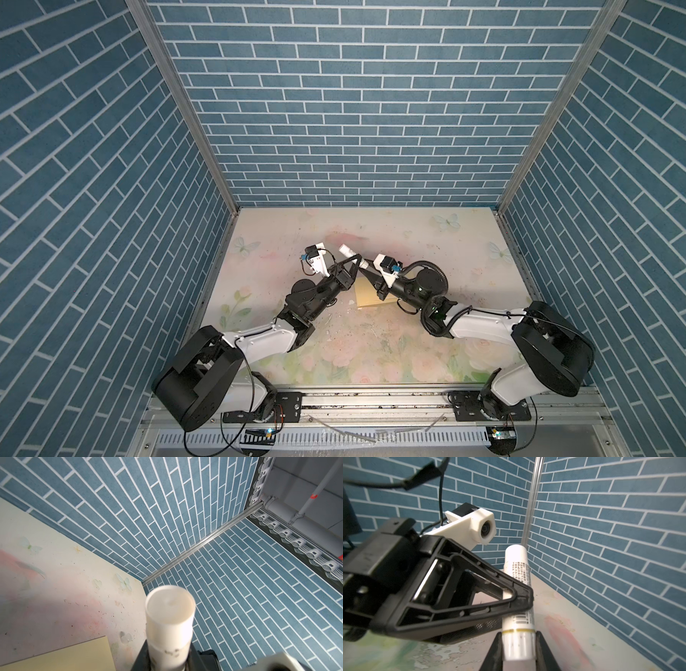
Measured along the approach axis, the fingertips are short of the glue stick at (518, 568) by 1.4 inches.
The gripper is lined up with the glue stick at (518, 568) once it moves 0.1 inches right and 1.6 inches up.
